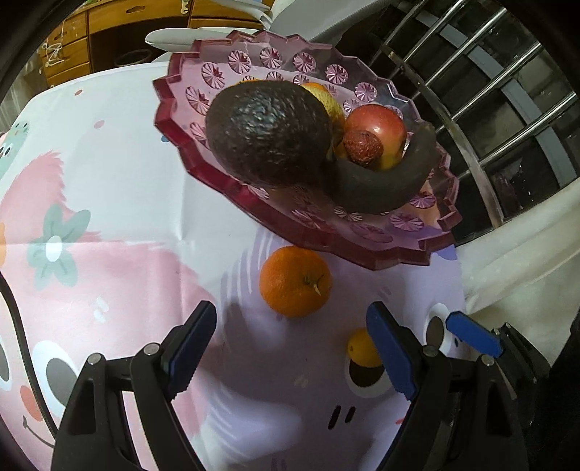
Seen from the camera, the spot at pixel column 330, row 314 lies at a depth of 0.160 m.
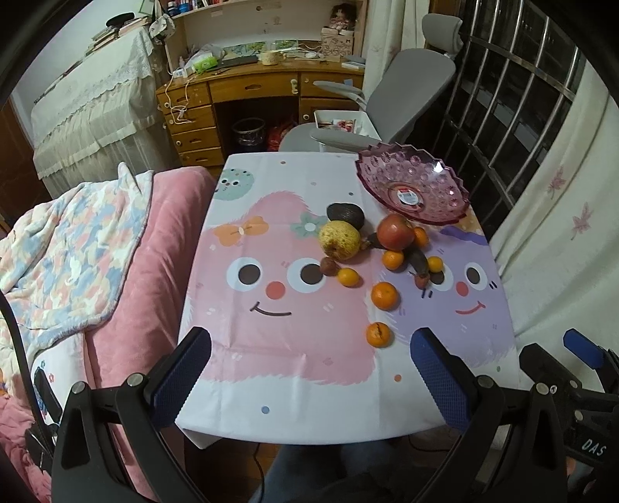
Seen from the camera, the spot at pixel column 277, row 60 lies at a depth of 0.921 m.
